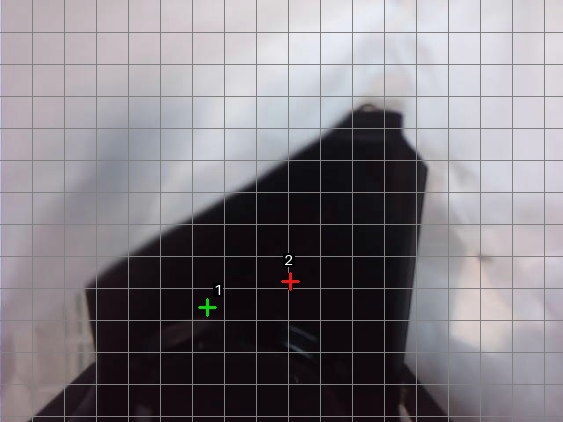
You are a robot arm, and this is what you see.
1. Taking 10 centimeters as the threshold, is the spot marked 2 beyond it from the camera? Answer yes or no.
No.
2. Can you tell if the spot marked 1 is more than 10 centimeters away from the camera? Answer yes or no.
No.
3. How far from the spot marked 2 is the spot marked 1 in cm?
1.9
